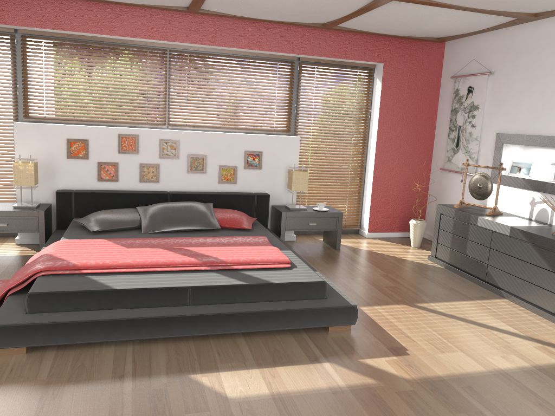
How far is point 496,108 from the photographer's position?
4974 millimetres

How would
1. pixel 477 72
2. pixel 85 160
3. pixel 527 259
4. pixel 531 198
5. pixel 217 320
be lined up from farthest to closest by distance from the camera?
pixel 477 72, pixel 85 160, pixel 531 198, pixel 527 259, pixel 217 320

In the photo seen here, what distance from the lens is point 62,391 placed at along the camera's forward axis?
2.34 m

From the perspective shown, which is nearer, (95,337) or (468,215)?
(95,337)

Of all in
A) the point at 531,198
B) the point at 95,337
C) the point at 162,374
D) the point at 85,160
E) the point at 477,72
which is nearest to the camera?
the point at 162,374

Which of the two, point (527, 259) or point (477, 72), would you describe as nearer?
point (527, 259)

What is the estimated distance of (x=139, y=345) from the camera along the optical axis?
2.85 meters

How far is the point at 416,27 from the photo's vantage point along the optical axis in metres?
4.59

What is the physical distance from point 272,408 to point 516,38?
4.28 meters

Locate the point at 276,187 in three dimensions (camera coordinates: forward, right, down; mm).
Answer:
(5448, -9, -237)

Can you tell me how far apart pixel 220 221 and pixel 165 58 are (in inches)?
75.4

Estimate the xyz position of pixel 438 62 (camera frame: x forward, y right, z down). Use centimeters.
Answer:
(582, 195, -177)

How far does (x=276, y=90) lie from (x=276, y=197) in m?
1.26

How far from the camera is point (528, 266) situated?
3.84 meters

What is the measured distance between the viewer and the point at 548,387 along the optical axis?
2653 mm

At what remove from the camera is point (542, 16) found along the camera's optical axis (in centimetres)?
407

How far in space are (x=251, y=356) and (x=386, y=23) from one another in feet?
11.1

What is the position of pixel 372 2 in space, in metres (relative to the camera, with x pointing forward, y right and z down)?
(3.99, 0.79, -1.71)

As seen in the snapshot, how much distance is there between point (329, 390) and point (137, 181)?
10.8 feet

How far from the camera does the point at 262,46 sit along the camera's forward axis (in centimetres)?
521

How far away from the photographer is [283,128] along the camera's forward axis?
18.7ft

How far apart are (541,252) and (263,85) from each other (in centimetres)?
331
